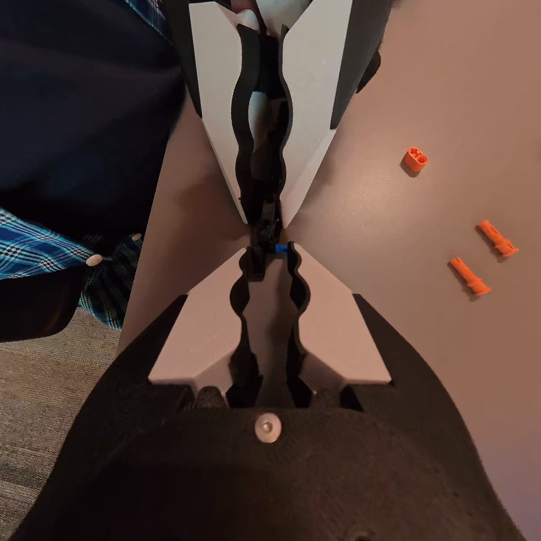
From where this photo was taken, how far away is the blue pin at x=280, y=248?
A. 14.9 cm
B. 6.8 cm
-> A
Depth check: which is nearer the camera, pixel x=176, y=65 or pixel x=504, y=269?
A. pixel x=176, y=65
B. pixel x=504, y=269
-> B
I'd like the distance from the camera to pixel x=131, y=378.
A. 4.1 cm
B. 6.3 cm
C. 14.7 cm
D. 9.6 cm
-> B
What distance is pixel x=427, y=234 from the camera at?
A. 25.0 cm
B. 8.6 cm
C. 14.7 cm
-> C
Depth reading at pixel x=16, y=101?
A. 21.8 cm
B. 11.1 cm
-> B
Which is the more distant of pixel x=139, y=121 and pixel x=35, y=423?
A. pixel x=139, y=121
B. pixel x=35, y=423
-> B
